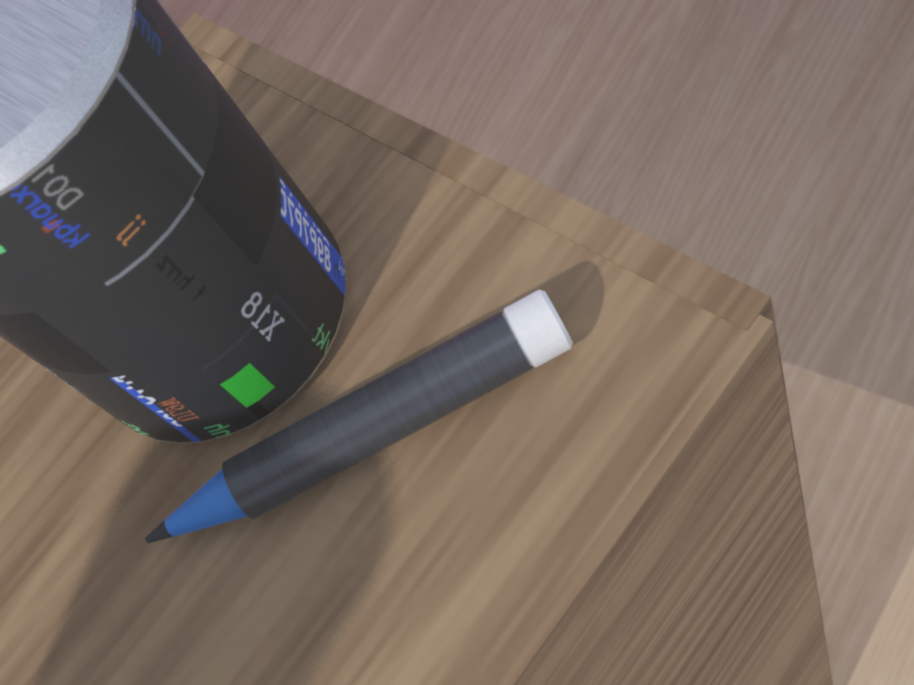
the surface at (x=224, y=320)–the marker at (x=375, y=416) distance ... 4.0 cm.
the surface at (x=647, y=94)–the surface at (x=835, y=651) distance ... 134.8 cm.
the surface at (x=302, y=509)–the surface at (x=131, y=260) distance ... 7.9 cm.
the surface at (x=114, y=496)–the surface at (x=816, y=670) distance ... 37.8 cm.
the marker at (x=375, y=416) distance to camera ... 26.6 cm.
